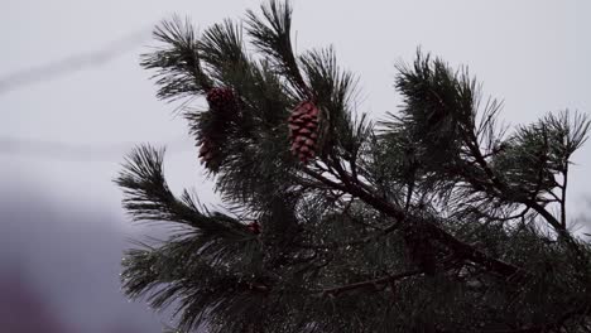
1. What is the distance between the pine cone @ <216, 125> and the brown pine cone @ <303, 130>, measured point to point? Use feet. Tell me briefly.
Straight line: 0.8 ft.
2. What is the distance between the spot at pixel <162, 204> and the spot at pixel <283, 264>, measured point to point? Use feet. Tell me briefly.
Straight line: 0.9 ft.
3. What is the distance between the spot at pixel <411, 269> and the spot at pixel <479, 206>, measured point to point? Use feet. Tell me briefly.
Straight line: 0.6 ft.
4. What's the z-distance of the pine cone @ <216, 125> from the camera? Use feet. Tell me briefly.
6.7 ft, roughly.
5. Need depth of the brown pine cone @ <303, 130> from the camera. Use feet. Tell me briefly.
6.1 ft, roughly.
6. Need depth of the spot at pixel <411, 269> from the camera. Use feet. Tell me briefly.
7.3 ft or so.
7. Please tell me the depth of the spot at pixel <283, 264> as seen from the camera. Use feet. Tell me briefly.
I'd estimate 7.3 ft.
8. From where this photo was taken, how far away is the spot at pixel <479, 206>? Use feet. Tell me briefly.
The depth is 7.4 ft.
